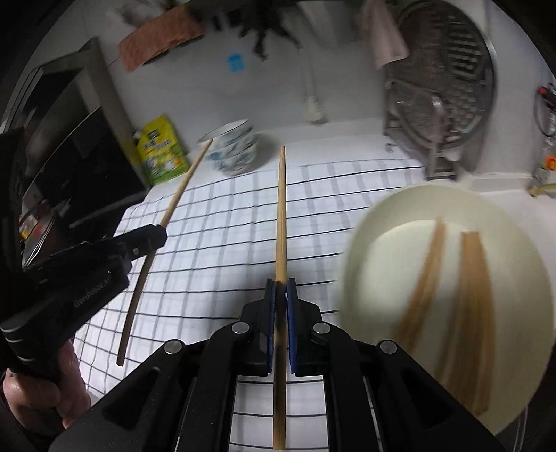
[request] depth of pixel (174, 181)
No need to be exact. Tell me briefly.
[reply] 52 cm from the camera.
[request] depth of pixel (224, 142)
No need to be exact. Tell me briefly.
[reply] 37 cm from the camera.
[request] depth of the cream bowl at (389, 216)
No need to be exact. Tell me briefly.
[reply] 23 cm from the camera.
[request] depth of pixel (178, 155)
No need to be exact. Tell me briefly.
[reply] 50 cm from the camera.
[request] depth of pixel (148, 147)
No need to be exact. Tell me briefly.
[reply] 47 cm from the camera.
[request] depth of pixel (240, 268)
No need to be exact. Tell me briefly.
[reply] 29 cm from the camera.
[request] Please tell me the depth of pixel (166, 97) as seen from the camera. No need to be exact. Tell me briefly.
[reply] That's 40 cm.
